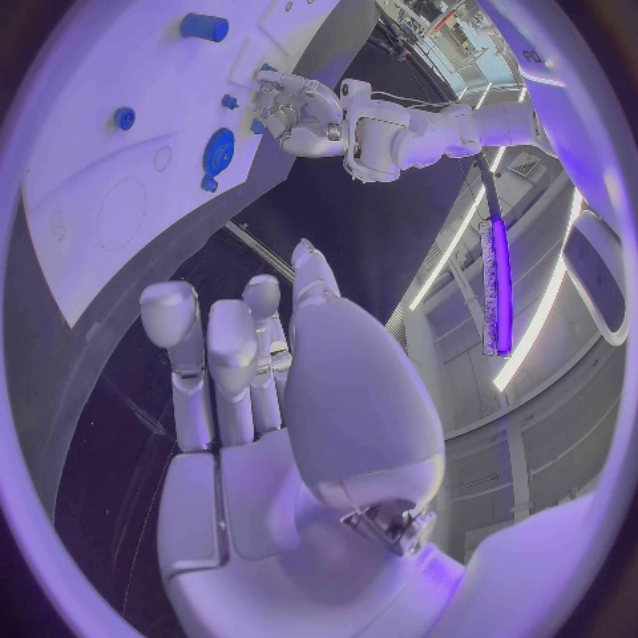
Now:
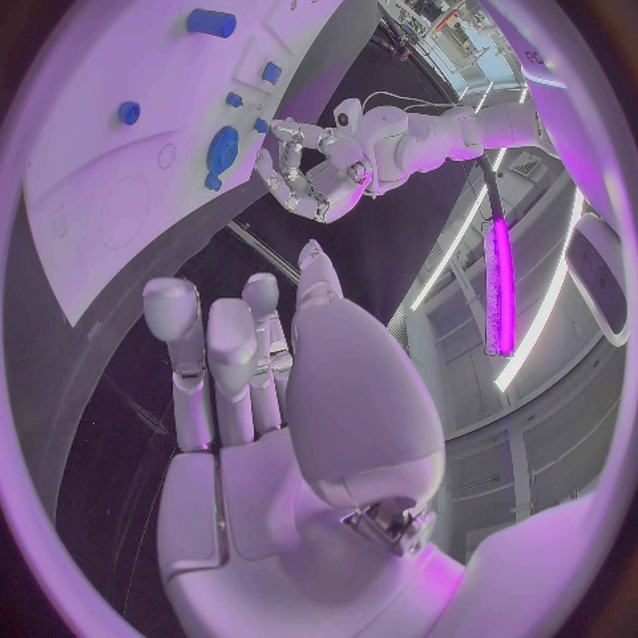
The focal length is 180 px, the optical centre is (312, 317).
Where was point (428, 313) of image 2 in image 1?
[427, 312]
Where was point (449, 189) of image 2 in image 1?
[448, 189]
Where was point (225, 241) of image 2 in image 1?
[223, 241]
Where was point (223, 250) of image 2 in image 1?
[222, 251]
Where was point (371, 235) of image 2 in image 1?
[369, 235]
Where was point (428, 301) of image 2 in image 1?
[427, 300]
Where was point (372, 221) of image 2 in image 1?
[370, 221]
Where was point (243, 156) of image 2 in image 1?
[240, 157]
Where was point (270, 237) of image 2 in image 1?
[268, 237]
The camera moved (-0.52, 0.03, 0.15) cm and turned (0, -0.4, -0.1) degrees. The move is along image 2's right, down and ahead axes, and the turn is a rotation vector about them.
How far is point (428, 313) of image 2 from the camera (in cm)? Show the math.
In image 1: (427, 312)
Lens distortion: too large to triangulate
Depth by eye ≈ 285.5 cm
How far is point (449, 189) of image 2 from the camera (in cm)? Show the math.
In image 1: (448, 189)
Lens distortion: too large to triangulate
Depth by eye ≈ 102.3 cm
